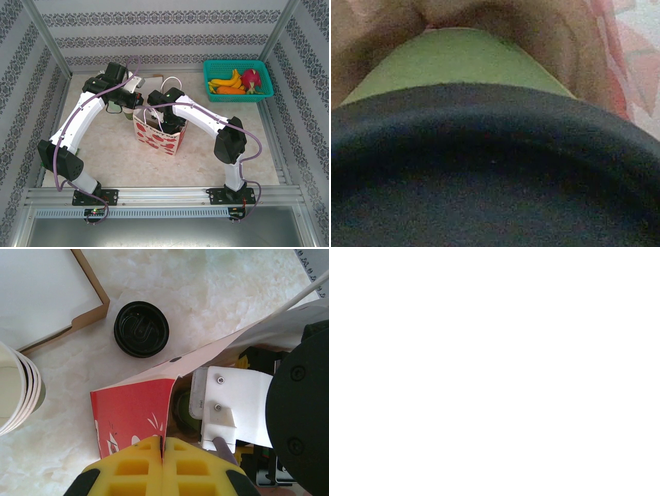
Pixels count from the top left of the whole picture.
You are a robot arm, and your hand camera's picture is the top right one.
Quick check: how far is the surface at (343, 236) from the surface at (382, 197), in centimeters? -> Around 0.8 cm, point to point.
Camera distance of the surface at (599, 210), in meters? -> About 0.066 m from the camera.
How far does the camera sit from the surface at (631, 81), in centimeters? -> Estimated at 20.1 cm.
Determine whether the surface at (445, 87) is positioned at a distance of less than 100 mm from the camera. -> Yep.
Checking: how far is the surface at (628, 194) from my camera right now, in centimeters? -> About 7.3 cm from the camera.
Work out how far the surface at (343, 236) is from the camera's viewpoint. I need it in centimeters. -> I'd say 6.2 cm.
